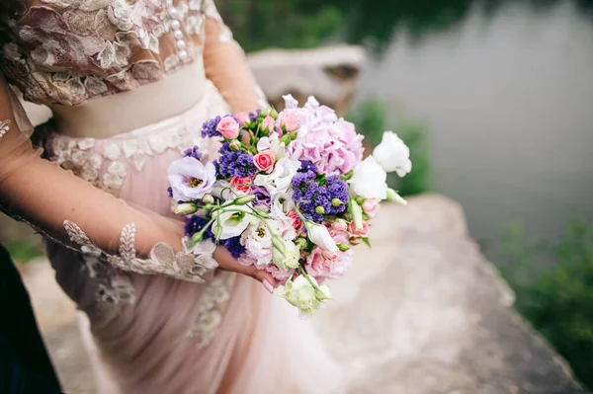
From where the picture was taken, the pink hydrangea near (325, 140) is about 80.5 cm away.
The distance between the lens and the surface at (46, 97) is 83.7 cm.
The bouquet of flowers near (287, 194) is at a depth of 80.2 cm.
The surface at (224, 224) is at a depth of 77.8 cm.
